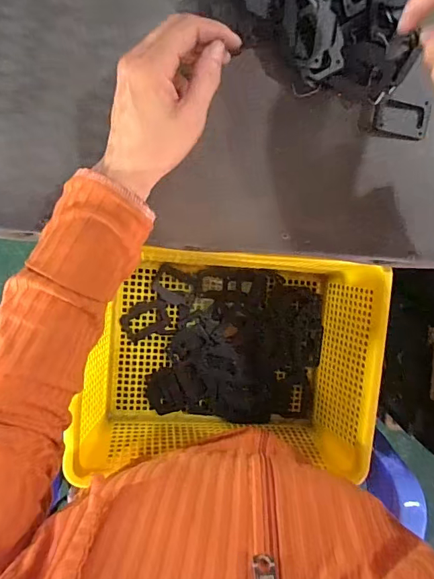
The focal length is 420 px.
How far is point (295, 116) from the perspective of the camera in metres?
0.349

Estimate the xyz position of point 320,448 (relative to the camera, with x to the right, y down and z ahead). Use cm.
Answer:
(11.7, 18.0, 48.0)

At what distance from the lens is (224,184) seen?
1.182 feet

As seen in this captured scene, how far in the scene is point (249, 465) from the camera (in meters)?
0.288

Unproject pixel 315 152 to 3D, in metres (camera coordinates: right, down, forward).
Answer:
(0.084, -0.117, 0.362)

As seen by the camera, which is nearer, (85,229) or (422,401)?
(85,229)

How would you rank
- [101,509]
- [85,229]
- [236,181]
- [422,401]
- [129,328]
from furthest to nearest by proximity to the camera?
[422,401]
[129,328]
[236,181]
[85,229]
[101,509]

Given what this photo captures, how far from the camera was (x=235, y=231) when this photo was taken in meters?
0.370

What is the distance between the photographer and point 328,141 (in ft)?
1.184

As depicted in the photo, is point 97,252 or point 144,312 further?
point 144,312

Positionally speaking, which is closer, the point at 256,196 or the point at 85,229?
the point at 85,229

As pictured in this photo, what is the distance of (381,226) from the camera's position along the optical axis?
1.265ft

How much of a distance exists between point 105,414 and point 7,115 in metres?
0.326

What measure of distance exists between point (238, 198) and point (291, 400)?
0.282 m

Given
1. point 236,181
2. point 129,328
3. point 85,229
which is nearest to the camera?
point 85,229

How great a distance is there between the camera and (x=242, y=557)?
0.211 meters

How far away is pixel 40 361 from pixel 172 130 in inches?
7.34

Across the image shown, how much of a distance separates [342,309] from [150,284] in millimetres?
223

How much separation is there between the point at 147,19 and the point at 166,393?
0.375m

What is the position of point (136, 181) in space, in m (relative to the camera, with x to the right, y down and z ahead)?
(-0.059, -0.079, 0.310)

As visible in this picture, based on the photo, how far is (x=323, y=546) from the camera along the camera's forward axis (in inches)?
8.75

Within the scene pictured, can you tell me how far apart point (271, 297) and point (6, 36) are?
13.96 inches

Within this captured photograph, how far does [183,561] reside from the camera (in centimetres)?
21.0
